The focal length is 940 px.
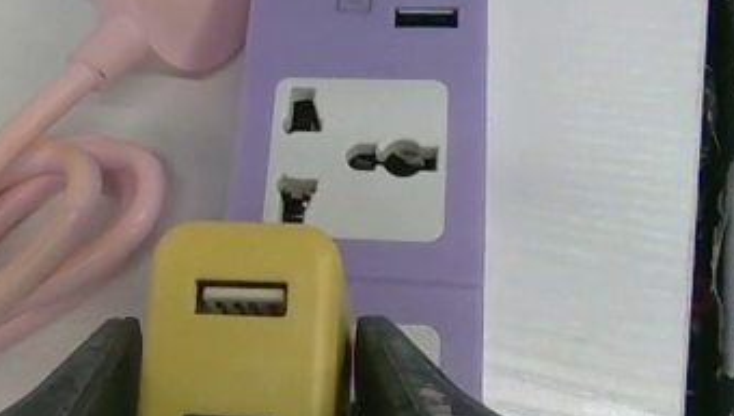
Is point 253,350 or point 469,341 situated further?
point 469,341

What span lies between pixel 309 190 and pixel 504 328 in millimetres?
52

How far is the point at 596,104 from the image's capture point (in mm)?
216

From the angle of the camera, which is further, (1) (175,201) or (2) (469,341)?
(1) (175,201)

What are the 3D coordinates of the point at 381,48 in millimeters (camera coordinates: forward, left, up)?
(188, -2, 32)

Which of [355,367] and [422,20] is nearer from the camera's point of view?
[355,367]

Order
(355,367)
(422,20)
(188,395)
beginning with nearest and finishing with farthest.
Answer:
1. (188,395)
2. (355,367)
3. (422,20)

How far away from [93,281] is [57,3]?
3.28 inches

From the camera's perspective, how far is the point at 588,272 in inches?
7.91

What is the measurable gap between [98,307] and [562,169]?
0.11 meters

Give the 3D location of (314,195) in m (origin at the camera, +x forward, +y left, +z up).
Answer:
(0.177, 0.010, 0.002)

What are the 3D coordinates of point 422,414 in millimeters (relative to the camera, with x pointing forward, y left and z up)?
(102, -6, -23)

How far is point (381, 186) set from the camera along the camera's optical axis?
0.580 feet

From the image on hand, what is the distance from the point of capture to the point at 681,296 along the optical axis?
0.20 m

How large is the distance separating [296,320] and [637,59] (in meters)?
0.13

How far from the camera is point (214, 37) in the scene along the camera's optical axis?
20.9cm

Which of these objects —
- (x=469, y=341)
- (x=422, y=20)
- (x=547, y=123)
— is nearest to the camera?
(x=469, y=341)

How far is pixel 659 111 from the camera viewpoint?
0.706ft

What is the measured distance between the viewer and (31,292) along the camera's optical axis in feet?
0.60

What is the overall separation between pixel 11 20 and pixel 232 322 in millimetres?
148

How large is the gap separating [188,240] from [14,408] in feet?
0.11

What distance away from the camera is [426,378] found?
11.5 cm

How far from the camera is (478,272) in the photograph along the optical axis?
17.0 cm
